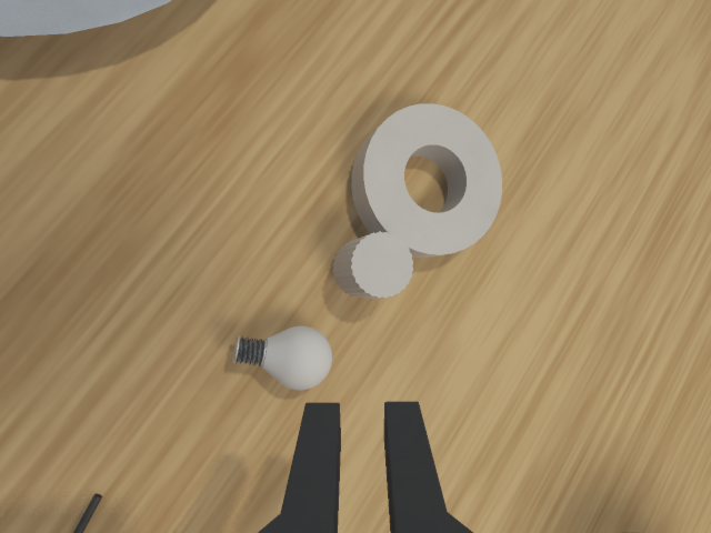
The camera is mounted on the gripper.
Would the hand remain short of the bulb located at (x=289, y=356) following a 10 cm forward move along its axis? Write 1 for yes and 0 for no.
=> 0
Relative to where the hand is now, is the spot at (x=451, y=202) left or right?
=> Right.
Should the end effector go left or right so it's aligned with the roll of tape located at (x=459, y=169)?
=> For the roll of tape located at (x=459, y=169), it's right.
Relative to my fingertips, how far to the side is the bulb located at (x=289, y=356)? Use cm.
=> It's 2.8 cm left.
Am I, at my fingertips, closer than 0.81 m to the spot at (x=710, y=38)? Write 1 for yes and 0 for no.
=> 1
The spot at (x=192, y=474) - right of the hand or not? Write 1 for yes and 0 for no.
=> 0
